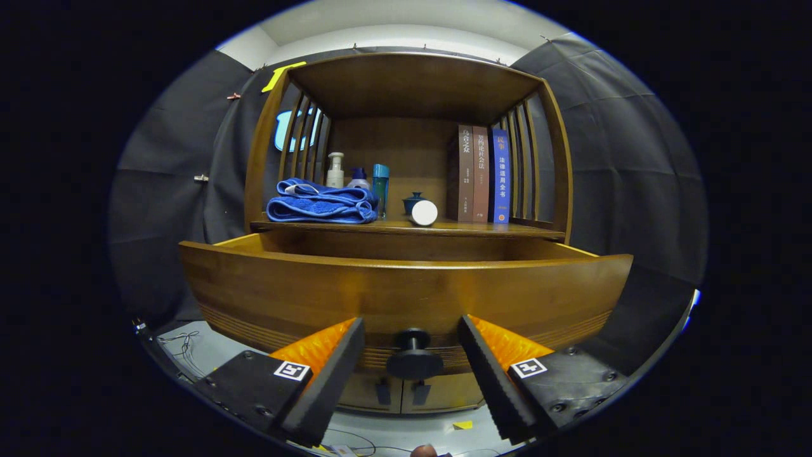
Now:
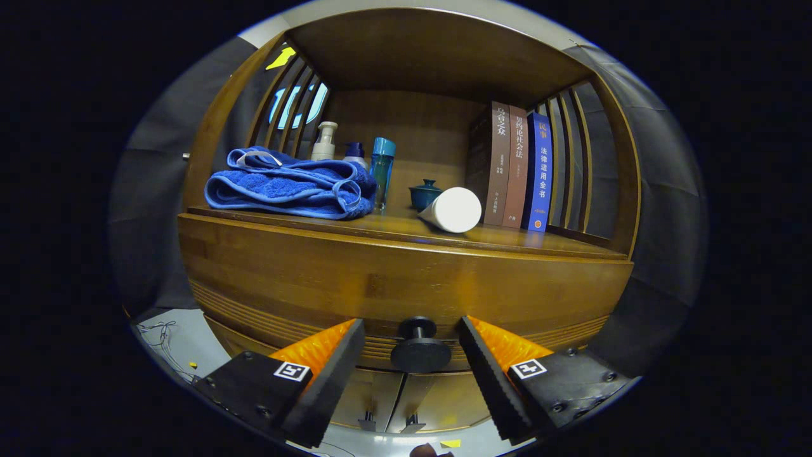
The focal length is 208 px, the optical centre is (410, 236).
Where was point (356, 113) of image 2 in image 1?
[353, 139]
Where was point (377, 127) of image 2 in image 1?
[373, 151]
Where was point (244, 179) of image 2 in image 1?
[296, 202]
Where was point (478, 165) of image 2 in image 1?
[453, 177]
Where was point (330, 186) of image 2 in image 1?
[353, 205]
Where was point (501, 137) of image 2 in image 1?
[466, 154]
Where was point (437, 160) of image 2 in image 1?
[423, 175]
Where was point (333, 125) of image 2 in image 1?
[341, 155]
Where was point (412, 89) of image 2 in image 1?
[397, 116]
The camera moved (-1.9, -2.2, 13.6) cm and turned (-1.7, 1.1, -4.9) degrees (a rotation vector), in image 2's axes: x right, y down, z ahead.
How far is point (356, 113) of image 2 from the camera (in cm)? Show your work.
Match in image 1: (353, 139)
Lens distortion: too large to triangulate
Estimated depth ≈ 42.1 cm
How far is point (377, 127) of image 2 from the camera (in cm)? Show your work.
Match in image 1: (373, 151)
Lens distortion: too large to triangulate
Estimated depth ≈ 43.4 cm
